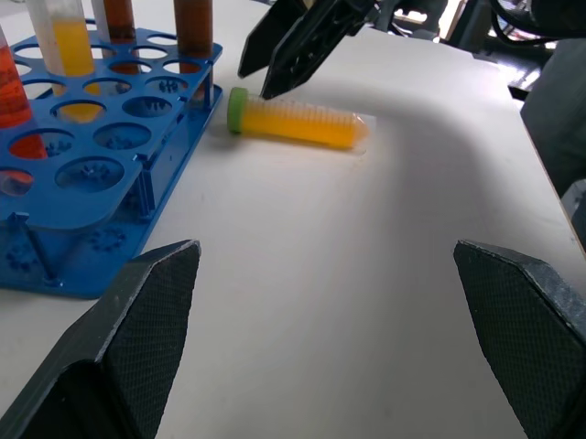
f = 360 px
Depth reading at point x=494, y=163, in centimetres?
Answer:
32.3 cm
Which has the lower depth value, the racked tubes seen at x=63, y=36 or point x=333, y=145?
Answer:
The racked tubes seen at x=63, y=36
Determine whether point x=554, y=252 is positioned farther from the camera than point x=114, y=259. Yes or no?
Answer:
Yes
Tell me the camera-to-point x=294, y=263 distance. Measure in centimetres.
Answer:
19.8 cm
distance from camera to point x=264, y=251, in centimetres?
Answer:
20.2 cm
